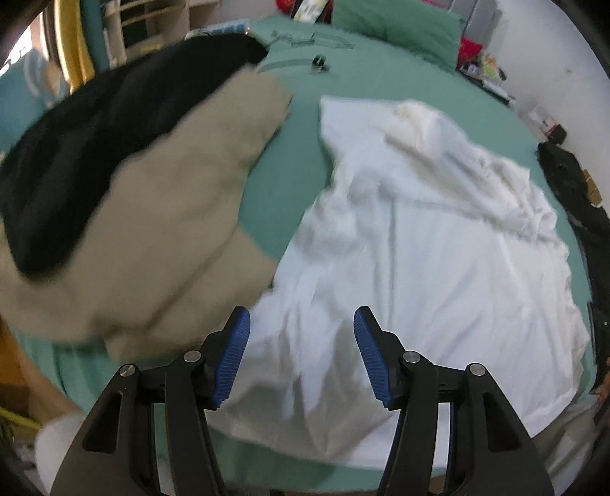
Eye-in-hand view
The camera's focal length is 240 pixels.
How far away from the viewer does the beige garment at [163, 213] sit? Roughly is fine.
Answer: It's about 112mm away.
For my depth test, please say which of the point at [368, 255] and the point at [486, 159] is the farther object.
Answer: Probably the point at [486, 159].
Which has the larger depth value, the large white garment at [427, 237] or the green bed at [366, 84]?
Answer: The green bed is further away.
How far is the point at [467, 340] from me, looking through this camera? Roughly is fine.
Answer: Roughly 151mm.
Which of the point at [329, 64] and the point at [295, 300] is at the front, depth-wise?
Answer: The point at [295, 300], by the look of it.
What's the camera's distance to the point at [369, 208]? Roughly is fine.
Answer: 196mm.
